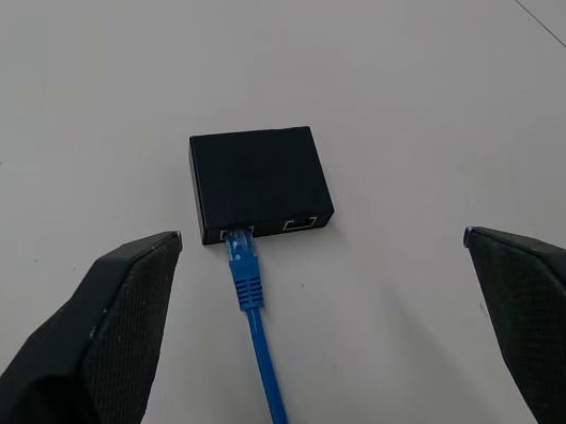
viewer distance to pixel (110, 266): 7.5 cm
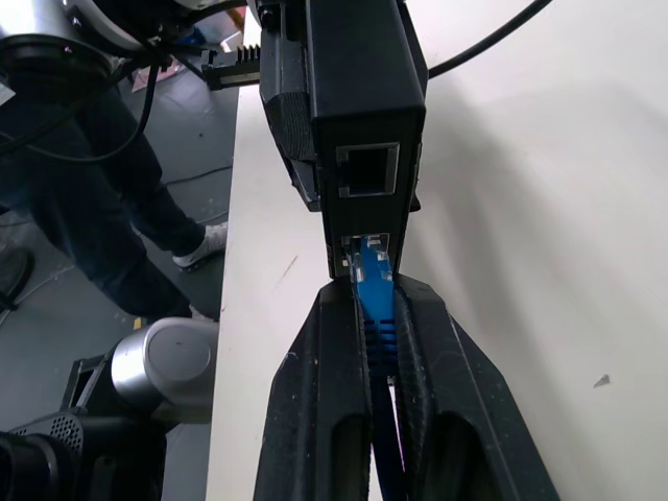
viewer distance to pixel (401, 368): 7.2 cm
